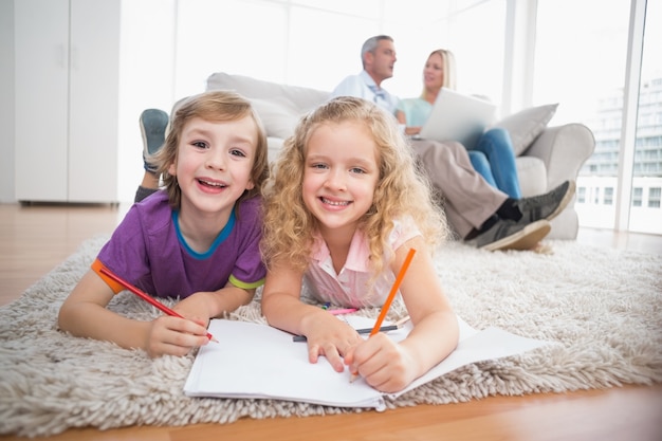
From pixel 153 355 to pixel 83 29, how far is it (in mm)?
3804

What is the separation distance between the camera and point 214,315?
805 millimetres

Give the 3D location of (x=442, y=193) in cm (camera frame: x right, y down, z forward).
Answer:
(47, -12, 195)

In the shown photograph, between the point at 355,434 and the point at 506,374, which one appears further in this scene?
the point at 506,374

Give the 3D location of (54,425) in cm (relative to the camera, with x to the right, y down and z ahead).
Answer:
(-27, 20, 46)

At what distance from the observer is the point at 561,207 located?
67.0 inches

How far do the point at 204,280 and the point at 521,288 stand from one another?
2.53 ft

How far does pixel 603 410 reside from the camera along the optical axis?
544mm

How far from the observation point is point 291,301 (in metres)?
0.78

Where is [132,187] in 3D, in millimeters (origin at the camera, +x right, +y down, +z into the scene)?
(-1861, -308, 4320)

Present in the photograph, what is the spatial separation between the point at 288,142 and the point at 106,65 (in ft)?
11.2

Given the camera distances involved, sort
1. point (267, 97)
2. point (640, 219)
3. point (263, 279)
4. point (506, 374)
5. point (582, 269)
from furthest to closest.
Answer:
point (640, 219), point (267, 97), point (582, 269), point (263, 279), point (506, 374)

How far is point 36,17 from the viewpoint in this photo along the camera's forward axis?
11.4 feet

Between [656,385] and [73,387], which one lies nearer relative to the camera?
[73,387]

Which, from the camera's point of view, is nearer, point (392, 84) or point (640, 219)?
point (640, 219)

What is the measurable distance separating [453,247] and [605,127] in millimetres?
2490

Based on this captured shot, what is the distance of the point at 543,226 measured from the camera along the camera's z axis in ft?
5.55

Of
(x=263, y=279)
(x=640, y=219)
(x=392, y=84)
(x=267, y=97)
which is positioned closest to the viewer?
(x=263, y=279)

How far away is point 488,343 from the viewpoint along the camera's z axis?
0.65 meters

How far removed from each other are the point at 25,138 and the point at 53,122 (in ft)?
0.77

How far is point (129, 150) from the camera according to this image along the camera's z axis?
422 centimetres

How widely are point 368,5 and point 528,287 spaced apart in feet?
16.7

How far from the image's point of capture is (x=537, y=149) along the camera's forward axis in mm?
2324
